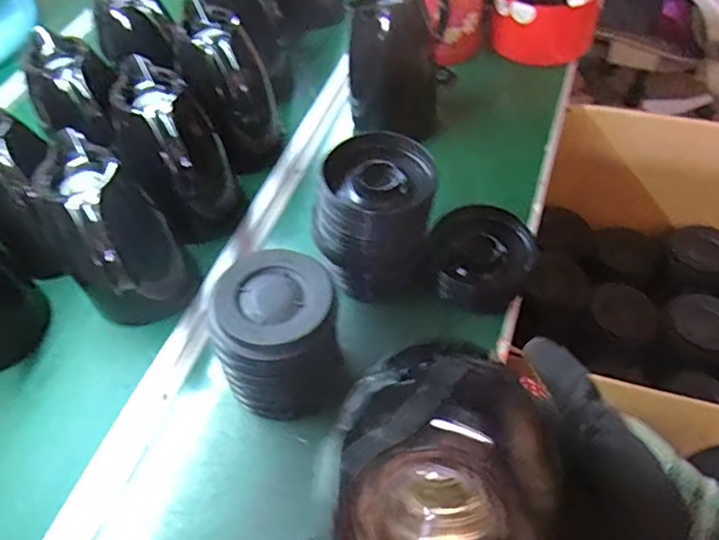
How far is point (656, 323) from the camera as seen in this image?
3.091ft

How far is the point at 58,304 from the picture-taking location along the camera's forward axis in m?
0.705

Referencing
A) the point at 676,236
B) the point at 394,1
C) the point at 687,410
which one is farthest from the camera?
the point at 676,236

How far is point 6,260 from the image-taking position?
0.658m

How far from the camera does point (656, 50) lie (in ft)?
4.690

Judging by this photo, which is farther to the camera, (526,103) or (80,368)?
(526,103)

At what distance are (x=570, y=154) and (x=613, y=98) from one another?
0.968 meters

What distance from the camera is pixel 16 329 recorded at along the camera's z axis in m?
0.652

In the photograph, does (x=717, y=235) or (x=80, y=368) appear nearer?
(x=80, y=368)

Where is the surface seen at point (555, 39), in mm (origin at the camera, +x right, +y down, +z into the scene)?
(323, -378, 925)

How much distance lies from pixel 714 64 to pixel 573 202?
612mm

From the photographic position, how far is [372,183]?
59.6 centimetres

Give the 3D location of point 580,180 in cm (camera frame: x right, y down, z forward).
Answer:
(41.8, -17.0, 106.6)

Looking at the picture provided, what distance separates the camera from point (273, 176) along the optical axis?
82.3 cm

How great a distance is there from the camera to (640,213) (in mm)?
1067

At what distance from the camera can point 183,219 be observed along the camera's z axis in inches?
28.16

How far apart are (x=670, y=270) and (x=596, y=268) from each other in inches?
4.77

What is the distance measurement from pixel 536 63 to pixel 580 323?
0.454 metres

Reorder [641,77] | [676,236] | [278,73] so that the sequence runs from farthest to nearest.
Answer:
[641,77] > [676,236] > [278,73]

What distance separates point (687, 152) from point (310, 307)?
793 millimetres

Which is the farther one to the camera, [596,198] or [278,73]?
[596,198]

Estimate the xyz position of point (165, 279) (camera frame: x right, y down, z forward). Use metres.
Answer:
(-0.228, 0.011, 0.659)

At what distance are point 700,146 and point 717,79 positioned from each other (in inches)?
25.71
